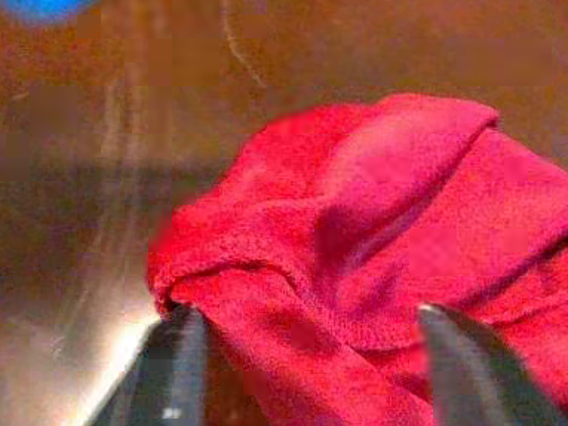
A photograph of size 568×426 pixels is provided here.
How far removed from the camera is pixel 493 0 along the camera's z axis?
0.905 feet

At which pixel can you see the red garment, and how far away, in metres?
(386, 267), 0.163 metres

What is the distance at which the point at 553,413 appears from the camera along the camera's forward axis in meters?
0.080

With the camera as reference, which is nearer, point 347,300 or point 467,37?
point 347,300

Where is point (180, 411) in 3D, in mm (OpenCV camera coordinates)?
(-14, 27, 79)

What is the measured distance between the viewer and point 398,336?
0.153m

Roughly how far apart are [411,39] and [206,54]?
0.088 metres

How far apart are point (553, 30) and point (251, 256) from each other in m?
0.218

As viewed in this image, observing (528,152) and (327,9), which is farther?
(327,9)

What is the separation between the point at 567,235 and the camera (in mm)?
172

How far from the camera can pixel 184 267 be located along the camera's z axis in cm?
11.4

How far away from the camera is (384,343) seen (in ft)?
0.493

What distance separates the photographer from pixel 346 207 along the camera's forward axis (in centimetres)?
14.6

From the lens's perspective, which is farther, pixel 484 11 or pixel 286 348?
pixel 484 11

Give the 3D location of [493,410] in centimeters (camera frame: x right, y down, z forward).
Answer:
(2.8, 2.7, 8.1)

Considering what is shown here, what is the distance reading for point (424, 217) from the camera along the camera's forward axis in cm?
17.3
